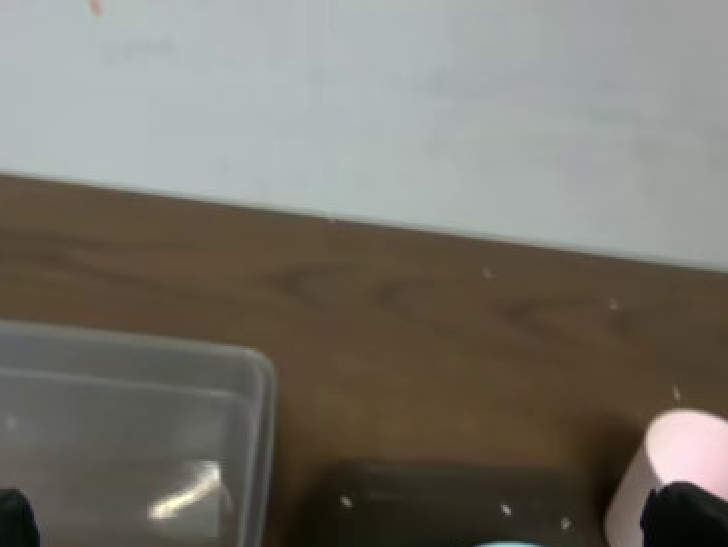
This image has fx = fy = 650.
Prompt: gripper to the pink cup: go left or go right?
Response: right

Prompt: What is the distance between the camera and the pink cup? Give it in centimeters. Number only.
Response: 36.6

